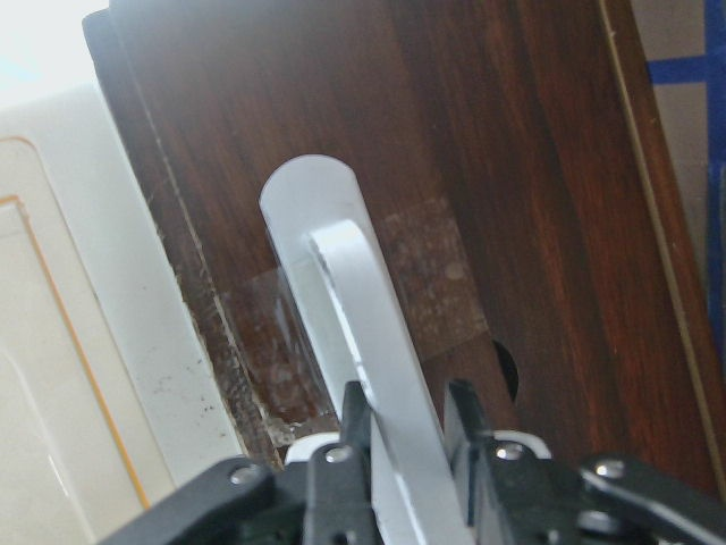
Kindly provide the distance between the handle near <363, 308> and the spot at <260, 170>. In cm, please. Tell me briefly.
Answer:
Measured point to point, the handle near <363, 308> and the spot at <260, 170> are 7.9 cm apart.
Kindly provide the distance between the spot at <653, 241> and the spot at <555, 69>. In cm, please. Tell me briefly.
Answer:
Measured point to point, the spot at <653, 241> and the spot at <555, 69> are 8.3 cm apart.
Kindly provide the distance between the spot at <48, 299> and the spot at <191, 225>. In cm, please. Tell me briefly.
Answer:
Measured point to point, the spot at <48, 299> and the spot at <191, 225> are 5.5 cm apart.
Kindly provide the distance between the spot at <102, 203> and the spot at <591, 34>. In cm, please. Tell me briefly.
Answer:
Measured point to point, the spot at <102, 203> and the spot at <591, 34> are 19.7 cm apart.
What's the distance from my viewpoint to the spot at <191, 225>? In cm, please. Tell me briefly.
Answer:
The camera sees the spot at <191, 225> at a depth of 18.6 cm.
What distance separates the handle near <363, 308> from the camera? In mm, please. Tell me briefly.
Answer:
The handle near <363, 308> lies at roughly 137 mm from the camera.
